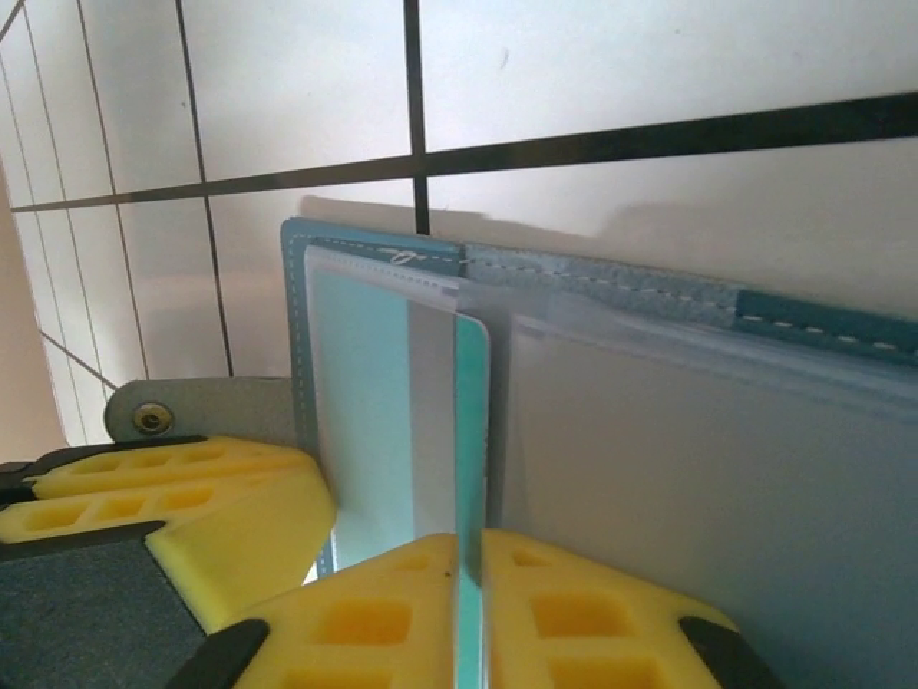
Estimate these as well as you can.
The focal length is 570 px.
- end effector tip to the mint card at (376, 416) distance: 35 mm
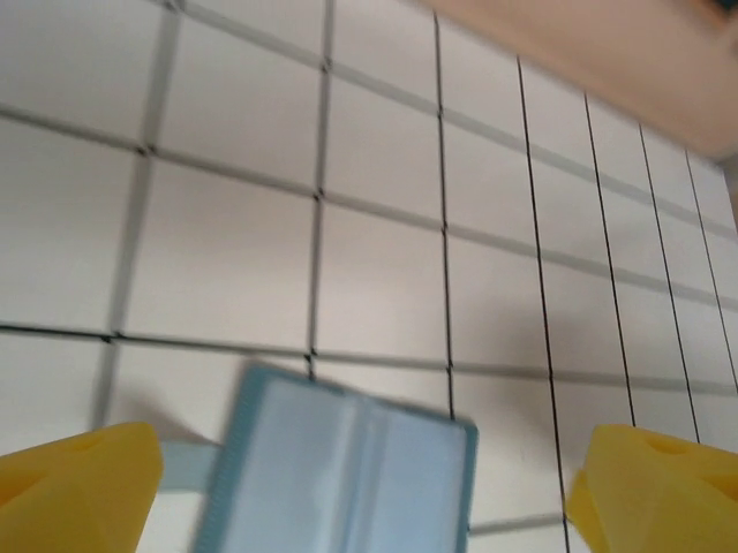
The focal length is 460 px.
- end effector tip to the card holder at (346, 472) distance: 164 mm
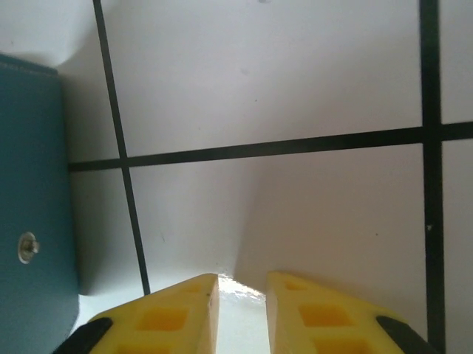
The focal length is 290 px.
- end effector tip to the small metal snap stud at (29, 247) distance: 76 mm
